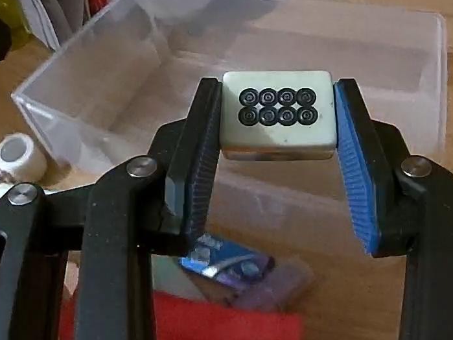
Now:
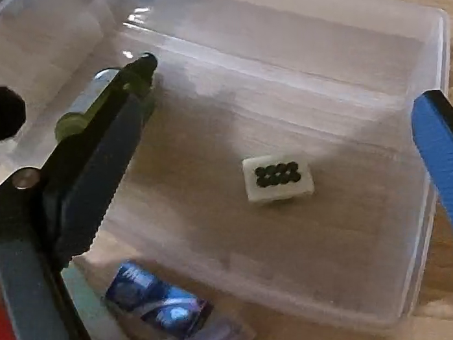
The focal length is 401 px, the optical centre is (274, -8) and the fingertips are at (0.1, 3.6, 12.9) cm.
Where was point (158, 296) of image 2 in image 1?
[229, 255]
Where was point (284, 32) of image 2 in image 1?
[316, 47]
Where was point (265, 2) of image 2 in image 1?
[297, 29]
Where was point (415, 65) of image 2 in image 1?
[422, 68]
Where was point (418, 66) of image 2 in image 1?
[425, 64]
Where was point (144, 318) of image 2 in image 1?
[216, 274]
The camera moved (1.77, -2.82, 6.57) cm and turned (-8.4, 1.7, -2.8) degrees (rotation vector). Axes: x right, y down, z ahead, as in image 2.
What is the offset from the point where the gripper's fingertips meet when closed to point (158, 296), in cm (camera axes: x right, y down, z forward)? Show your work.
In image 1: (229, 255)
Lens distortion: too large to triangulate
Depth by eye ≈ 14.9 cm
Right of the camera ≈ -5.7 cm
Down from the camera ≈ 14.9 cm
Offset = (right, down, depth) − fingertips = (-5.7, 14.9, 14.9) − (0.1, 3.6, 12.9) = (-5.8, 11.3, 2.0) cm
Between the fingers? no
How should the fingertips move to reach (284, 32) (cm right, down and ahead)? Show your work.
In image 1: (316, 47)
Lens distortion: small
Without the rotation = (316, 47) rotated by (8.4, -1.7, 2.8) degrees = (302, -11)
Disparity in y = -11 − 32 = -43 px
Pixels from centre = -11 − (-8) = -3 px
Depth = (focal length × move down − pixels from centre × move ahead) ÷ disparity = (401 × (-2.82) − (-3) × 6.57) ÷ (-43) = (-1130.82 − (-19.71)) ÷ (-43) = -1111.11 ÷ (-43) = 25.8 cm
Right of the camera = (x − centre x) × depth ÷ focal length = (284 − 274) × 25.8 ÷ 401 = 0.6 cm
Down from the camera = (y − centre y) × depth ÷ focal length = (32 − (-8)) × 25.8 ÷ 401 = 2.6 cm
Offset = (right, down, depth) − fingertips = (0.6, 2.6, 25.8) − (0.1, 3.6, 12.9) = (0.5, -1.0, 12.9) cm
Between the fingers? no
